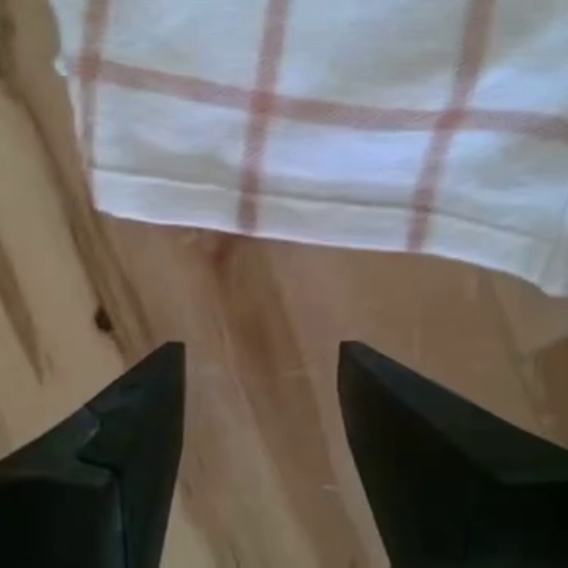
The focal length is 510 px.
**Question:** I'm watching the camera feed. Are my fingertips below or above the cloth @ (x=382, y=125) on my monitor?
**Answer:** The fingertips appear below the cloth @ (x=382, y=125) in the picture.

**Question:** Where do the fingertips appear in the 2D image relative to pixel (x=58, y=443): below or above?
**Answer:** The fingertips appear above pixel (x=58, y=443) in the 2D image.

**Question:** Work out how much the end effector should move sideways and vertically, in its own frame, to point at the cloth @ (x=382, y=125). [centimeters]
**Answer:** The in-plane displacement from the gripper axis to the cloth @ (x=382, y=125) amounts to 4.5 cm to the right and 4.6 cm up.

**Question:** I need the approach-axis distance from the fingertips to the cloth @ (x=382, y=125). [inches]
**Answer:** The gripper's remaining advance to be level with the cloth @ (x=382, y=125) is 3.3 in.

